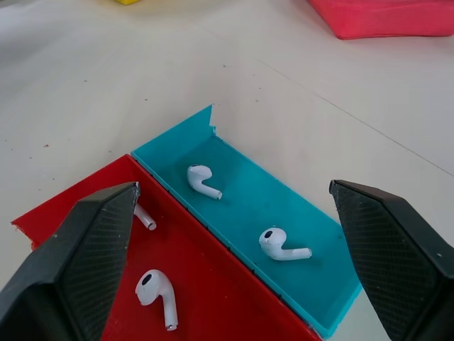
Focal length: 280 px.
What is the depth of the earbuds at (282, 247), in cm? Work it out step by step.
Actual size ≈ 2.7 cm
Edges: (261, 233), (299, 259)
Size in pixels = √((299 − 261)² + (259 − 233)²) = 46 px
Distance from the camera = focal length × actual size ÷ size in pixels = 280 × 2.7 ÷ 46 = 16.4 cm
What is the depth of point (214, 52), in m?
0.35
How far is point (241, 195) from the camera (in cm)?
20.7
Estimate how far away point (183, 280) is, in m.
0.17
